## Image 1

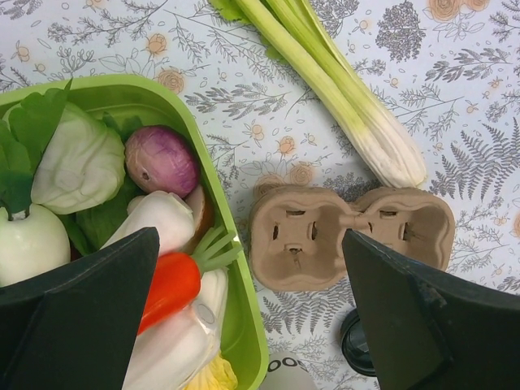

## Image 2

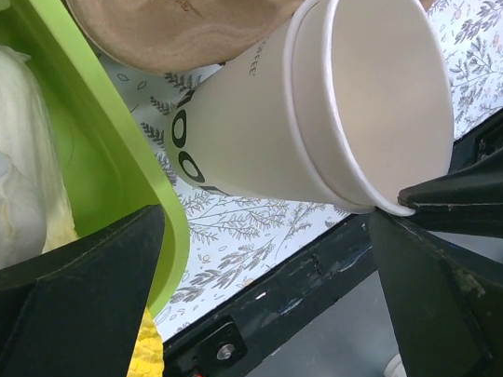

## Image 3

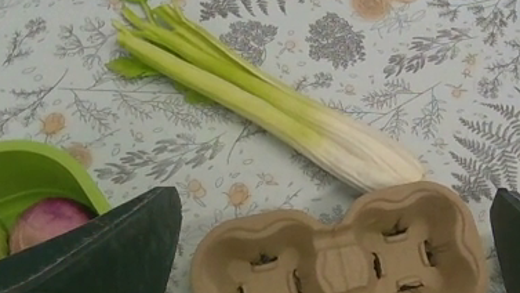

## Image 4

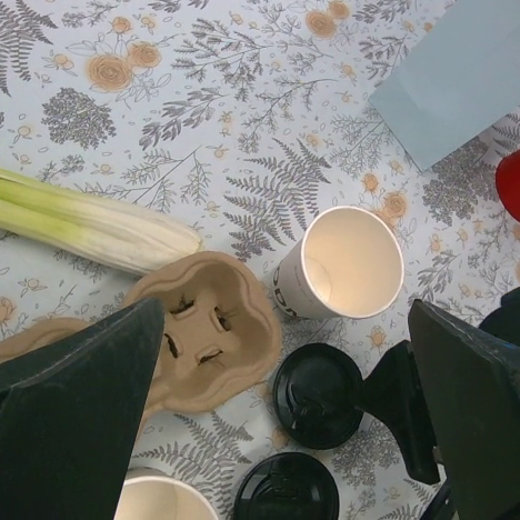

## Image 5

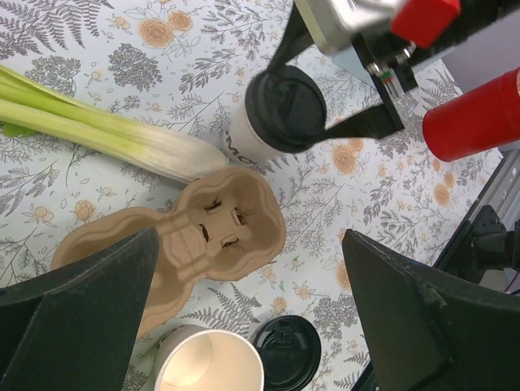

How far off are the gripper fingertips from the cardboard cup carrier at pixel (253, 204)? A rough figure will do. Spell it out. eight inches
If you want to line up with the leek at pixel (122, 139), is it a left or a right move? left
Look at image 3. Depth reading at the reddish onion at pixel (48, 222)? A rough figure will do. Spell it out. fifteen inches
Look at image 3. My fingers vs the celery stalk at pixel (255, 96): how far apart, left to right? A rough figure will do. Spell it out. left by three inches
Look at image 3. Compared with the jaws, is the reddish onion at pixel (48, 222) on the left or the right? left
